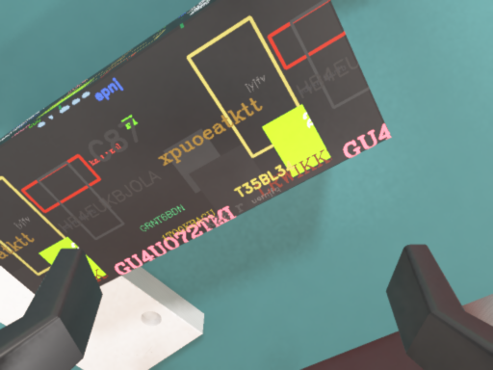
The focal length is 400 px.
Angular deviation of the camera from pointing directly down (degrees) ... 29°
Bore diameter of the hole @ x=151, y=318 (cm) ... 1.4 cm
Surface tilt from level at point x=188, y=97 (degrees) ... 0°
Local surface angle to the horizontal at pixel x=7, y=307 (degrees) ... 0°
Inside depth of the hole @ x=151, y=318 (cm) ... 0.5 cm
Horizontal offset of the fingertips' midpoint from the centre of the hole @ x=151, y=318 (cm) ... 14.8 cm
